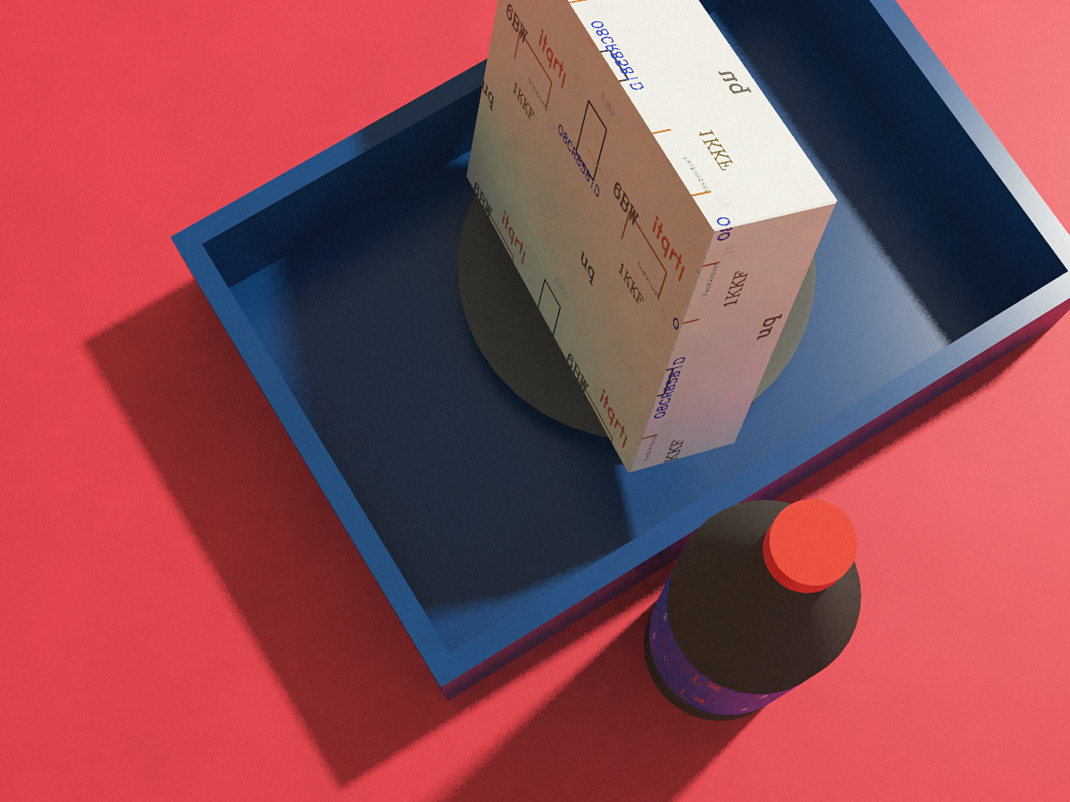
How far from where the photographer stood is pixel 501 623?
2.661 feet

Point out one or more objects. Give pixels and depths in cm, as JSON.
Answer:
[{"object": "box", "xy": [646, 210], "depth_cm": 73.1}]

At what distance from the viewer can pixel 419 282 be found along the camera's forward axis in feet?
3.049

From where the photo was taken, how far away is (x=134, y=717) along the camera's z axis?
2.864 feet

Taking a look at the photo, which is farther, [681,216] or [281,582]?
[281,582]

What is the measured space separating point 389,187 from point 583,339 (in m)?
0.170

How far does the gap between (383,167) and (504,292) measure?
0.091 metres

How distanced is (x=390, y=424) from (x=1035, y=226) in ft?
1.123

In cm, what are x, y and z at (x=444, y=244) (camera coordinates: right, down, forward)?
(-4.9, -8.4, 93.5)

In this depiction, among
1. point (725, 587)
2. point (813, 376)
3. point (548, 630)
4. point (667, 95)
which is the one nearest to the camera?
point (725, 587)

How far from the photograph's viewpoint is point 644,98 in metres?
0.721

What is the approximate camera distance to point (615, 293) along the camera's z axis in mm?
778

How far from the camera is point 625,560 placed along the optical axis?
2.687ft

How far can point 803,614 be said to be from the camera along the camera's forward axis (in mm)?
653

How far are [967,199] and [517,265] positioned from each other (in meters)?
0.243

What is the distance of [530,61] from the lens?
80.3cm

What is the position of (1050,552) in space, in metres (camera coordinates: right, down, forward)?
(0.267, 0.078, 0.897)

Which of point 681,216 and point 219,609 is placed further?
point 219,609
